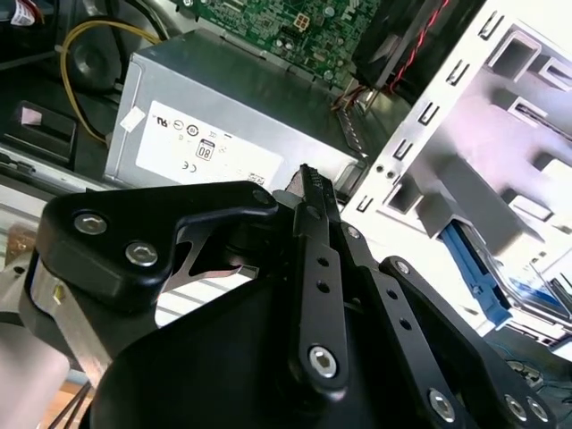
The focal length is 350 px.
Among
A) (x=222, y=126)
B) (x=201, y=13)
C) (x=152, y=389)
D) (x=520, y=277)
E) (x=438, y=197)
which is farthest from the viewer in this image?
(x=438, y=197)

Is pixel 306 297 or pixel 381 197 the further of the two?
pixel 381 197

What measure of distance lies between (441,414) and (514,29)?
31.5 cm

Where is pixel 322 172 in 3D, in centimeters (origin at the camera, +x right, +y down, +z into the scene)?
(2.2, -2.4, 21.0)

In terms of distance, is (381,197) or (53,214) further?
(381,197)

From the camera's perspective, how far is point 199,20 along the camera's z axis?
0.988 feet

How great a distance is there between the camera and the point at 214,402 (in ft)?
0.184

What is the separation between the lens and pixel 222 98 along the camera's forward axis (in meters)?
0.188

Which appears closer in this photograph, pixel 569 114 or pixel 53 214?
pixel 53 214

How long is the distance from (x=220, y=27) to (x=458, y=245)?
11.65 inches

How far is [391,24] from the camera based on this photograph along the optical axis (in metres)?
0.206

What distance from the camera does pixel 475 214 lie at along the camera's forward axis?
0.984 feet

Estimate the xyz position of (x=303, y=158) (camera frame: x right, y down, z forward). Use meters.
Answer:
(0.011, -0.031, 0.205)

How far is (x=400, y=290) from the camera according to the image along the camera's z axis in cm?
9.7

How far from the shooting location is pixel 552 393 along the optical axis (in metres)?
1.977

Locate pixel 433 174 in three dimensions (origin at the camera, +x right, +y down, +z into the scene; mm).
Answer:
(158, -40, 377)

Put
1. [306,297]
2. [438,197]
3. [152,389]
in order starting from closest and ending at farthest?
[152,389] → [306,297] → [438,197]

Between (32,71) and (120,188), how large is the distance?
7.17 inches

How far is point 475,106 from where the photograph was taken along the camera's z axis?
33.6cm

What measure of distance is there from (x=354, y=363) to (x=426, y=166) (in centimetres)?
33.6

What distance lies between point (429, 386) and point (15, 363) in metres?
0.459

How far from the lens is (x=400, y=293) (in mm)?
95

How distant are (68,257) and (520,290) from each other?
13.30 inches
